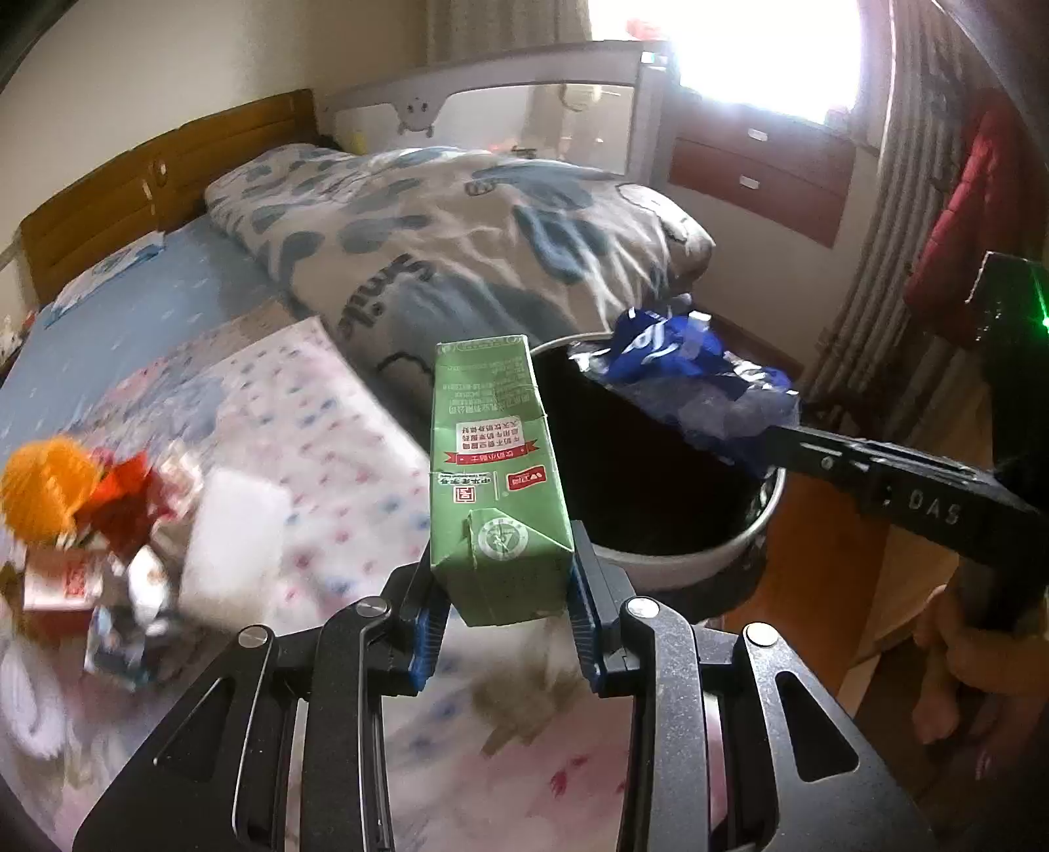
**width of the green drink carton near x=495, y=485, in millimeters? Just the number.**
32

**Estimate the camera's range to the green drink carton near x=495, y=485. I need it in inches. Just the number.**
3.9

